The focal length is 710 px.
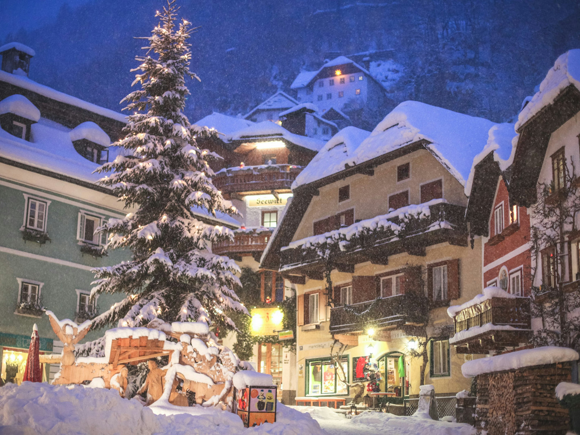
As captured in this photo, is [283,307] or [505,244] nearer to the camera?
[505,244]

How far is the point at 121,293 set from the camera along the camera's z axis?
31218 millimetres

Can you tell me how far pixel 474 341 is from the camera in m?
19.9

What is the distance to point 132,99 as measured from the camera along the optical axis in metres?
20.6

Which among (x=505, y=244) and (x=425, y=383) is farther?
(x=425, y=383)

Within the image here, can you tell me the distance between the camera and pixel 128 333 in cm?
1488

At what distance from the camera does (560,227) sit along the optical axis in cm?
1828

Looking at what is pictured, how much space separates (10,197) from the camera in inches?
1085

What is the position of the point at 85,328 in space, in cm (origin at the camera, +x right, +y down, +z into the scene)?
(-444, 241, 1546)

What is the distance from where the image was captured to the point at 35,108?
30172 mm

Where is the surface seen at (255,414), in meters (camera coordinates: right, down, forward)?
(-0.68, 3.84, 13.95)

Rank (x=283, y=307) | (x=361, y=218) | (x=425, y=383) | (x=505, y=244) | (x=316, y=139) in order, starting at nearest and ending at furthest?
(x=505, y=244) → (x=425, y=383) → (x=361, y=218) → (x=283, y=307) → (x=316, y=139)

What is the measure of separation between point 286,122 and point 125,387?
139 feet

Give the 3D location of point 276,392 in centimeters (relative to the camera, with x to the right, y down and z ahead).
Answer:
(-26, 338, 1374)

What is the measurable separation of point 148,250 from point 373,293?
510 inches

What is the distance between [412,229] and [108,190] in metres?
13.2

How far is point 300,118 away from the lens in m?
54.5

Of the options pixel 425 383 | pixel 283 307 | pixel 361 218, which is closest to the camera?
pixel 425 383

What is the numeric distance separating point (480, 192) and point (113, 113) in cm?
2049

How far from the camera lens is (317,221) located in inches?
1337

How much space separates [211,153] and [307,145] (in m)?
25.4

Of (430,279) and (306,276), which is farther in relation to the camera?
(306,276)

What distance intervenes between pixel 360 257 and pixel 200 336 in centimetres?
1534
